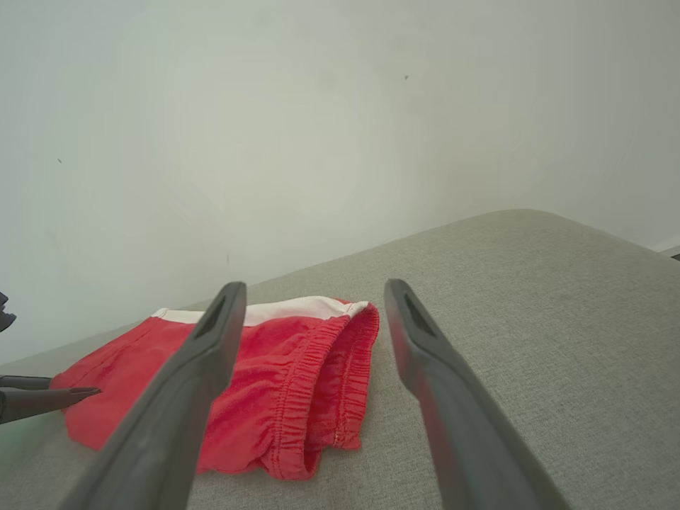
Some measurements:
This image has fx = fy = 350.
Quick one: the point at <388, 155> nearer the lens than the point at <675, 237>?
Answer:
yep
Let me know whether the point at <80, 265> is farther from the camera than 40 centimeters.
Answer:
yep
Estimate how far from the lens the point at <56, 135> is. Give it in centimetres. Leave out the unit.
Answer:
53.1
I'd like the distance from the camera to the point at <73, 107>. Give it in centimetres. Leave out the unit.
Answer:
52.3
